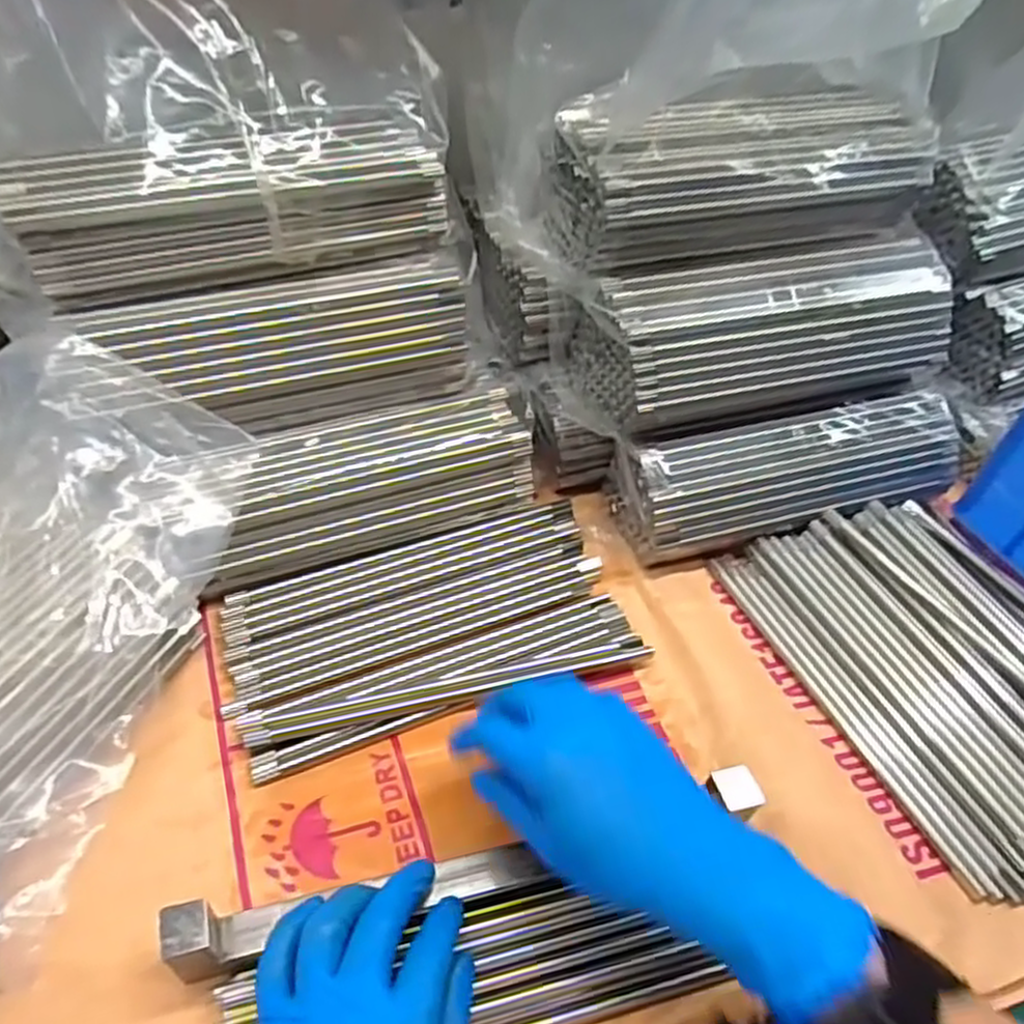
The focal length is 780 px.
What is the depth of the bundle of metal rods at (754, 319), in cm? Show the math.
Opposite edges: (563, 368), (952, 299)
Physical size ≈ 25.6 cm
Size in the image = √((952 − 563)² + (368 − 299)²) = 395 px
Depth = focal length × physical size ÷ size in the image = 780 × 25.6 ÷ 395 = 50.6 cm
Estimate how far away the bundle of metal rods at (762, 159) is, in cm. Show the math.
Opposite edges: (544, 195), (934, 129)
Physical size ≈ 24.7 cm
Size in the image = √((934 − 544)² + (195 − 129)²) = 396 px
Depth = focal length × physical size ÷ size in the image = 780 × 24.7 ÷ 396 = 48.7 cm
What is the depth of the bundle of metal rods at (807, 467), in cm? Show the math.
Opposite edges: (611, 507), (961, 443)
Physical size ≈ 24.0 cm
Size in the image = √((961 − 611)² + (507 − 443)²) = 356 px
Depth = focal length × physical size ÷ size in the image = 780 × 24.0 ÷ 356 = 52.6 cm
